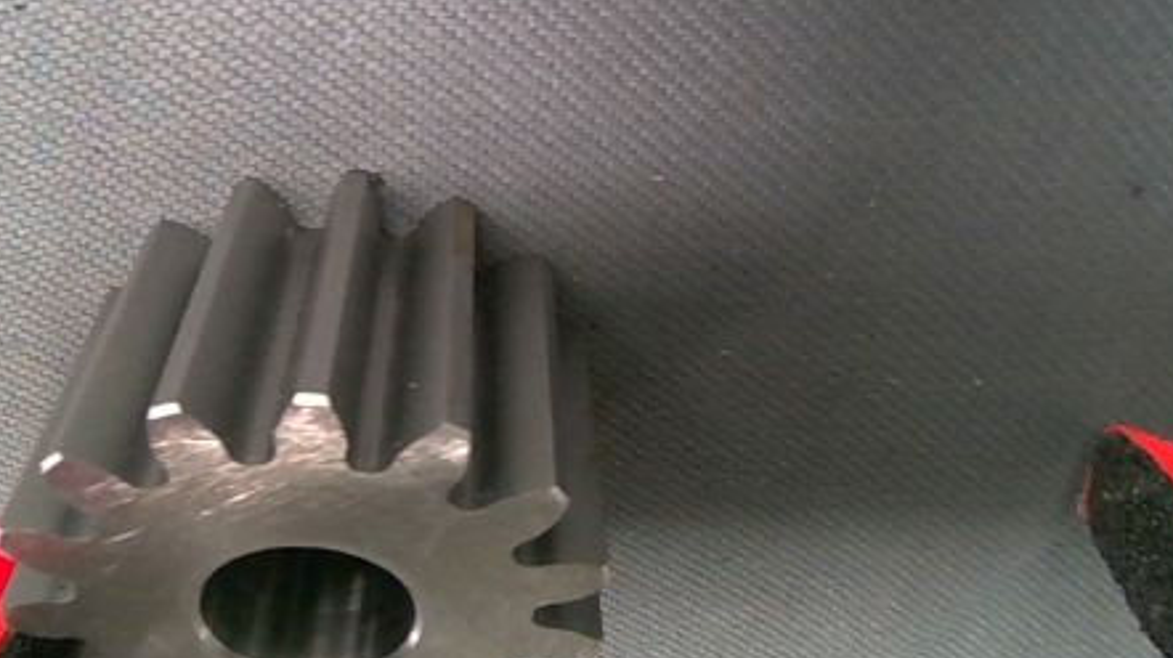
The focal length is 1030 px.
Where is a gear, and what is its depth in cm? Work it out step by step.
Location: (303, 513)
Edge pixels: (13, 498), (589, 446)
Span in pixels = √((589 − 13)² + (498 − 446)²) = 578 px
Actual span ≈ 3.9 cm
Distance from the camera = focal length × actual span ÷ span in pixels = 1030 × 3.9 ÷ 578 = 6.9 cm
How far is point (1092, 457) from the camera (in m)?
0.101
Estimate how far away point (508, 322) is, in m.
0.079
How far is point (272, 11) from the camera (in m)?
0.073
